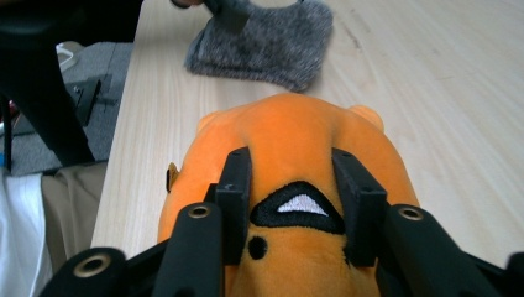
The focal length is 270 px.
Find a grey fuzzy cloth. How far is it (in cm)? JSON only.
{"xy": [272, 42], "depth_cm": 26.1}
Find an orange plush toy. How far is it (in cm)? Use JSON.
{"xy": [297, 154], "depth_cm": 8.6}
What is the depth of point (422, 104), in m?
0.25
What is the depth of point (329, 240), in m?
0.07
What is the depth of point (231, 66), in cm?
27.4
